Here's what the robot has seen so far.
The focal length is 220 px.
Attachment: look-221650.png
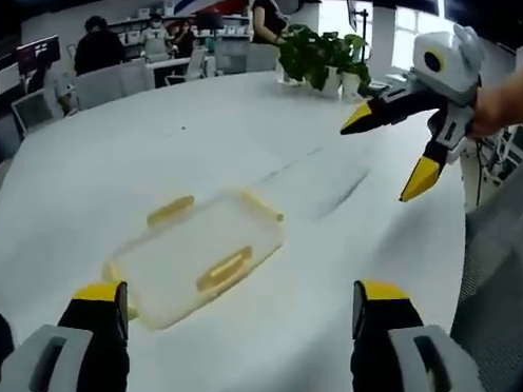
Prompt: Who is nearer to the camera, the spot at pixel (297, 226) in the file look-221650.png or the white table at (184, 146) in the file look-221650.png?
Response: The spot at pixel (297, 226) in the file look-221650.png.

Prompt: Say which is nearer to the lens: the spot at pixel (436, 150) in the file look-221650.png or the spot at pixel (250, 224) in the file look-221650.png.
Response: The spot at pixel (436, 150) in the file look-221650.png.

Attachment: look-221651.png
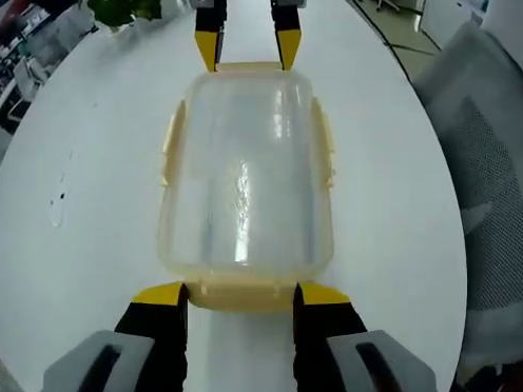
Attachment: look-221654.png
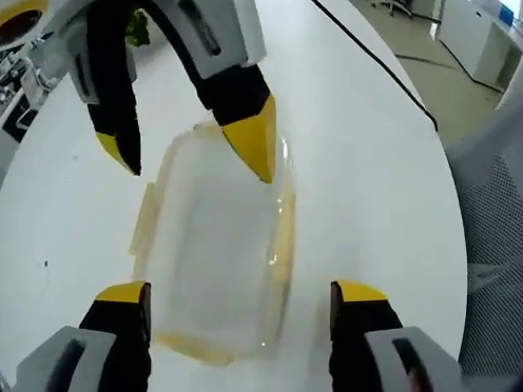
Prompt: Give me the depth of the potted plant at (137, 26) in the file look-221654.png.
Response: 35.6 centimeters.

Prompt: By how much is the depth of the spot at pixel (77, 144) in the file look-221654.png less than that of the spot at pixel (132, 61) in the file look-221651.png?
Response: 5.4 centimeters.

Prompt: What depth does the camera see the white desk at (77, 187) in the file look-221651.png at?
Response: 26.8 centimeters.

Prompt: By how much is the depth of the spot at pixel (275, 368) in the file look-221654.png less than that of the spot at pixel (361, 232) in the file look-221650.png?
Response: 9.2 centimeters.

